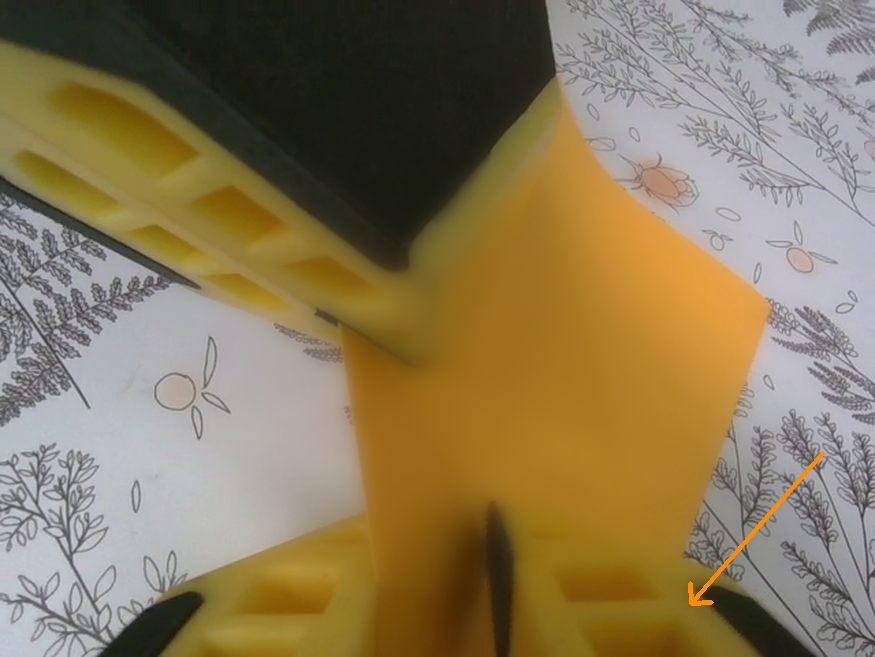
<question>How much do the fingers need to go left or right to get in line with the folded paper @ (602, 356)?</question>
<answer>right by 3.8 centimetres</answer>
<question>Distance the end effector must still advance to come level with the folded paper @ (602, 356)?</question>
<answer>about 4.3 centimetres</answer>
